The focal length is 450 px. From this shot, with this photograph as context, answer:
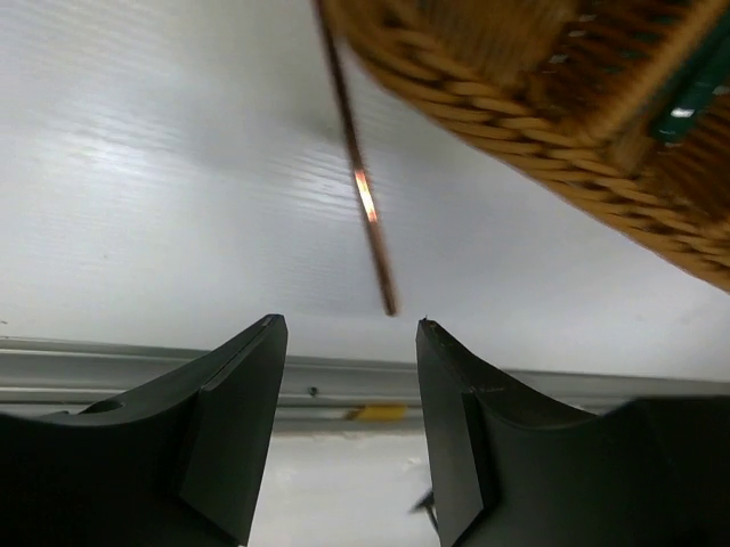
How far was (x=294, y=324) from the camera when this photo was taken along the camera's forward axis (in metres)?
0.24

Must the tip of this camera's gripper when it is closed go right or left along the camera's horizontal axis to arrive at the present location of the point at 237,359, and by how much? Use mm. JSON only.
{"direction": "left", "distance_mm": 23}

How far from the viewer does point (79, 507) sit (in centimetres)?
5.1

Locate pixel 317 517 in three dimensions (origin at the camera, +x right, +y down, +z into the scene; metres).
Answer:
(-0.040, 0.201, 0.371)

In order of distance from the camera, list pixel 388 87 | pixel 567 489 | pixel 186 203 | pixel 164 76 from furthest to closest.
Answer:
pixel 186 203 > pixel 164 76 > pixel 388 87 > pixel 567 489

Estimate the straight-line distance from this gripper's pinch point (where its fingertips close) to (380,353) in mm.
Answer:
125

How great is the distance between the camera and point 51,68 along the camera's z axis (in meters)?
0.14

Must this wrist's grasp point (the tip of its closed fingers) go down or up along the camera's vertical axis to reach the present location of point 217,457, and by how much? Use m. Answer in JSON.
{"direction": "down", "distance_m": 0.018}

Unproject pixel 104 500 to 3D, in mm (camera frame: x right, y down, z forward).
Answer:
(-33, 28, 55)

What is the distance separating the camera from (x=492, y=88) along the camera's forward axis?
119mm

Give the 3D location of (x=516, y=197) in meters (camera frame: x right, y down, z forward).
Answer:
(0.075, -0.040, 0.222)

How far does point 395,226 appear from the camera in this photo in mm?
214

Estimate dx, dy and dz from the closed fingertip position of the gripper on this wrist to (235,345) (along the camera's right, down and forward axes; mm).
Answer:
(-27, 1, -35)

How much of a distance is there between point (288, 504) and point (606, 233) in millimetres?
296

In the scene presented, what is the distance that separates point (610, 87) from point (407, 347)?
0.579 ft

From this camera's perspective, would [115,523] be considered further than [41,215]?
No

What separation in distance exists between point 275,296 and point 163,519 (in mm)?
156

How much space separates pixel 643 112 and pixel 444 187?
91 mm

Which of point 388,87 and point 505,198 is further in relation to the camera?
point 505,198

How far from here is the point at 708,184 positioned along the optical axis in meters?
0.18

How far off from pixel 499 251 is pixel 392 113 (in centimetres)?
10.1

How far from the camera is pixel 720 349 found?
0.38 m

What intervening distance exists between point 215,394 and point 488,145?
9.7cm

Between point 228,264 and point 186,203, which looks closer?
point 186,203

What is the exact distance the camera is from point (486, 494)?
65 mm

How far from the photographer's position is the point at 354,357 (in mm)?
266

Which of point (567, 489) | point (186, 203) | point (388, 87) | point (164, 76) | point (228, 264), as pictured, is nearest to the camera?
point (567, 489)
